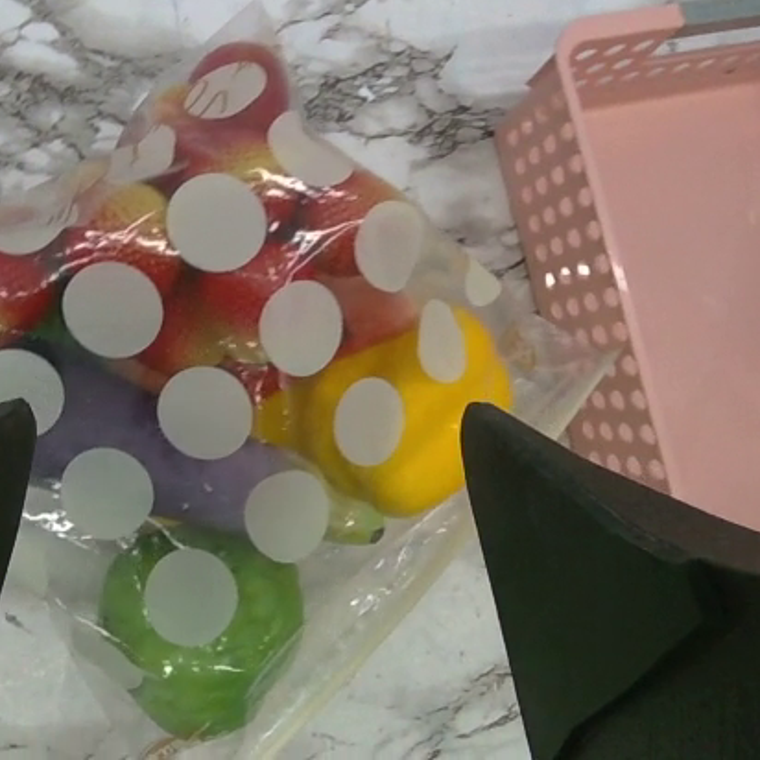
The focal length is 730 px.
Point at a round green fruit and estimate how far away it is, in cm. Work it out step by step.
Position in the image: (209, 629)
Opposite edges: (146, 711), (242, 537)
Apparent span = √((242 - 146)² + (711 - 537)²) = 199 px
Actual span ≈ 6.5 cm
Distance from the camera = focal length · actual span / apparent span = 730 · 6.5 / 199 = 23.8 cm
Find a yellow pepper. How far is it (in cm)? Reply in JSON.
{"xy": [417, 473], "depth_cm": 25.2}
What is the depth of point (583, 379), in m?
0.318
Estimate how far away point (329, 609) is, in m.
0.260
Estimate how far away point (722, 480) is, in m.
0.382
